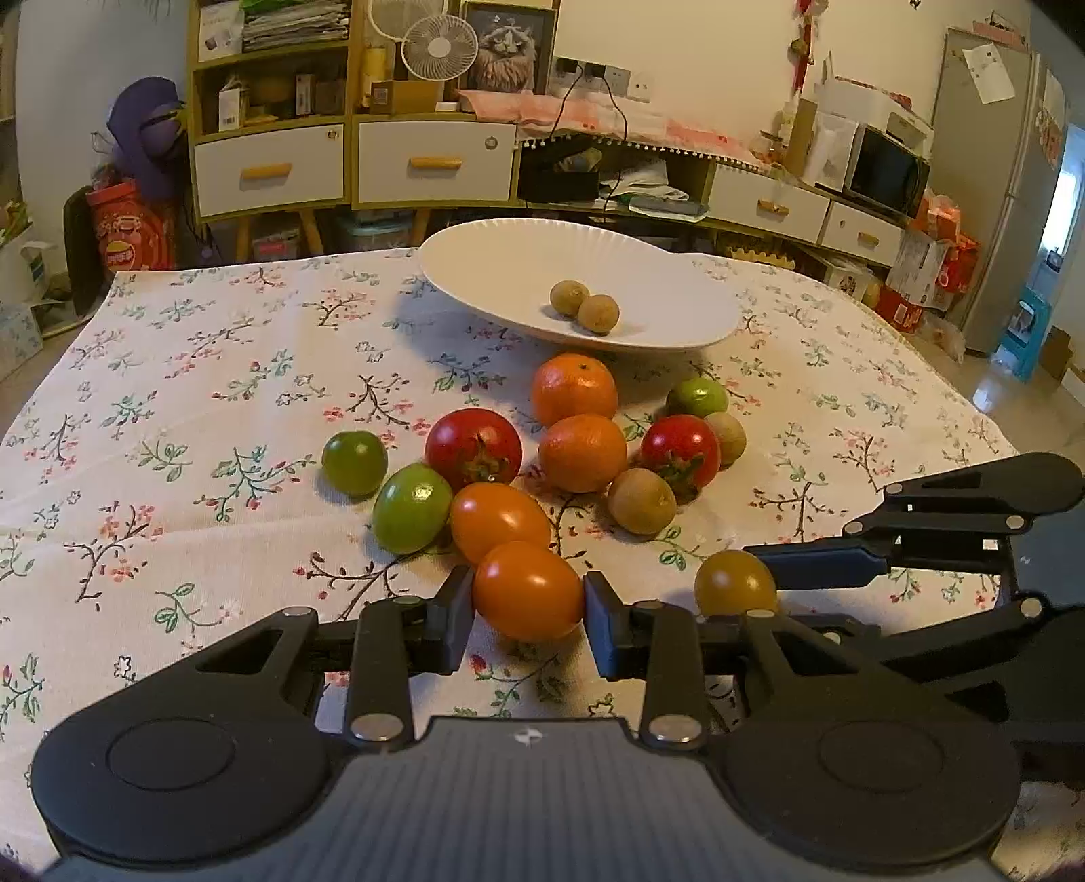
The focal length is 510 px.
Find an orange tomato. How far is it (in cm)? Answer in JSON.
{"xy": [529, 592], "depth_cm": 13.8}
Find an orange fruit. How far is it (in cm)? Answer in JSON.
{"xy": [574, 384], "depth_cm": 22.9}
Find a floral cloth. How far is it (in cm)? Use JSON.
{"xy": [167, 509], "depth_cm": 18.1}
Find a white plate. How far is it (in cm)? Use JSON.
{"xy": [502, 267], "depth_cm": 34.9}
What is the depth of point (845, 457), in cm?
26.0
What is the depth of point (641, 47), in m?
1.07
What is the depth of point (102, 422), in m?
0.21
